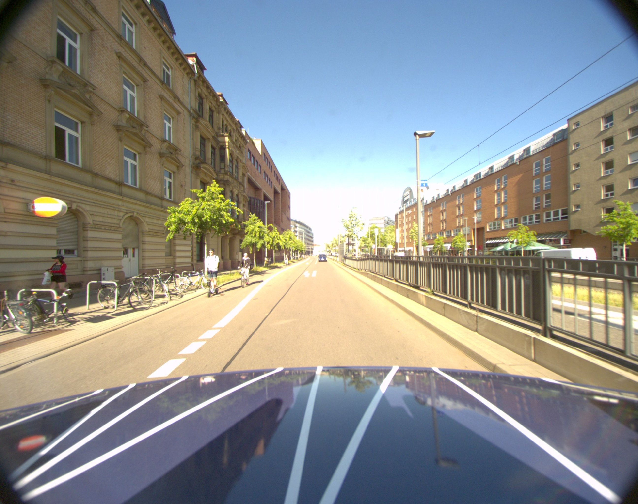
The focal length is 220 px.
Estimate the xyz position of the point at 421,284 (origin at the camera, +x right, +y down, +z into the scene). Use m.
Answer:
(2.74, 0.81, 6.06)

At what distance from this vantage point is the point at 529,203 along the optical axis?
121ft

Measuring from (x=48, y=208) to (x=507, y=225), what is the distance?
5643cm

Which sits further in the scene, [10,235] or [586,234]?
[586,234]

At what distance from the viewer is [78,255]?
974cm

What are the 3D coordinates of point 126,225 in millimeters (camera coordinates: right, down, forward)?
(-10543, -1571, 12181)

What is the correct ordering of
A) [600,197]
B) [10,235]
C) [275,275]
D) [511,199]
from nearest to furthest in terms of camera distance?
[10,235] < [275,275] < [600,197] < [511,199]

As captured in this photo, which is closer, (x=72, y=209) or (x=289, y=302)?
(x=289, y=302)

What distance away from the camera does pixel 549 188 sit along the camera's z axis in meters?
33.9

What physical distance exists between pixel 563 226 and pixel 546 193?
593cm

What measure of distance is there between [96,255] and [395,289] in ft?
43.1

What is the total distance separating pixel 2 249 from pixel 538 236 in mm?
53104

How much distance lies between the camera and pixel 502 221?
42.5 m

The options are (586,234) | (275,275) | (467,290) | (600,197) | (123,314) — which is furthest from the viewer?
(586,234)

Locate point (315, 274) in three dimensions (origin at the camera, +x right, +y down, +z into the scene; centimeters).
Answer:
(-41, 165, 1830)

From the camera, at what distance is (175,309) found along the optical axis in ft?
25.2

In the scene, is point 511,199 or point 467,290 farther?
point 511,199

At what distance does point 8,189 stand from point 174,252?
8534 mm

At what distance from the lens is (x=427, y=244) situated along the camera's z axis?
207 feet

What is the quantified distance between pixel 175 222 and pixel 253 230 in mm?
10511

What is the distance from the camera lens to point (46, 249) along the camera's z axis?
8407 mm

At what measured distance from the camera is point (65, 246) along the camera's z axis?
9335 mm

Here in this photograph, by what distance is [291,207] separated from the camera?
2866 inches
